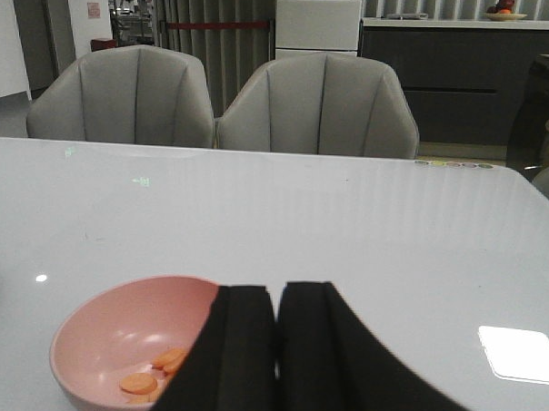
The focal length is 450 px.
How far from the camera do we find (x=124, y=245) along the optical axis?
1.771ft

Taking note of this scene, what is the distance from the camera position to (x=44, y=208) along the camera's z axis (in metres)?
0.63

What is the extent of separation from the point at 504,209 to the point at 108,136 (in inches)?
38.21

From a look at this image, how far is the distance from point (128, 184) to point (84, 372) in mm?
435

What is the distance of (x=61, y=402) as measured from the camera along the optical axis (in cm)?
32.8

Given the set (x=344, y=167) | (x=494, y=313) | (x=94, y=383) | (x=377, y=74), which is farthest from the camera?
(x=377, y=74)

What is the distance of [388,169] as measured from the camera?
810mm

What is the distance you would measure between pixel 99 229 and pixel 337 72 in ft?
2.50

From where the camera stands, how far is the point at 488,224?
613 millimetres

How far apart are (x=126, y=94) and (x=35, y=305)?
2.880ft

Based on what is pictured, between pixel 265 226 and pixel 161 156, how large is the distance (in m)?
0.36

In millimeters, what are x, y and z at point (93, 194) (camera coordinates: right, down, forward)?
(-277, -17, 681)

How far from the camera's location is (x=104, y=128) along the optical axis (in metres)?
1.20

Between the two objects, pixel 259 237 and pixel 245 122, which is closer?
pixel 259 237

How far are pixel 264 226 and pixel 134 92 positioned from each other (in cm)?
78.4

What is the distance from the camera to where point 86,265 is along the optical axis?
498 mm

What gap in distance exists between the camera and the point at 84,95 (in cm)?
117.1

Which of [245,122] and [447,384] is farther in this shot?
[245,122]

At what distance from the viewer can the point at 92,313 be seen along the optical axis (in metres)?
0.35

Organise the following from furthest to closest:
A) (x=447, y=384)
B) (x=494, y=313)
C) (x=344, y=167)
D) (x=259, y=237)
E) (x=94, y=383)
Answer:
1. (x=344, y=167)
2. (x=259, y=237)
3. (x=494, y=313)
4. (x=447, y=384)
5. (x=94, y=383)

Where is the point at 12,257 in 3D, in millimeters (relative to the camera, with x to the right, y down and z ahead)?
(-299, 59, 510)

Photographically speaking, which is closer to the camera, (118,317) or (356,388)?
(356,388)

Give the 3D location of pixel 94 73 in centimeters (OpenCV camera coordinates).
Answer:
(-47.4, -35.0, 117.2)
